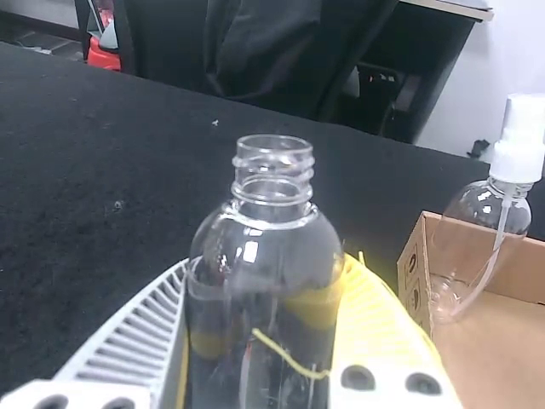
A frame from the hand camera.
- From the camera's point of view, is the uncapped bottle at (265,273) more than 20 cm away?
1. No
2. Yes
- 1. No
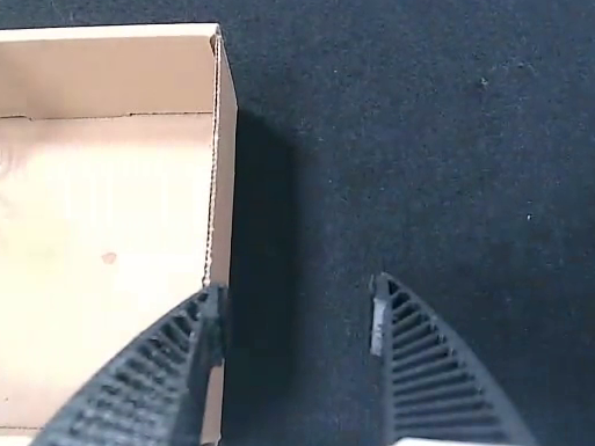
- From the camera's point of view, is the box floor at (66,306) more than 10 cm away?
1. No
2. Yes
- 2. Yes
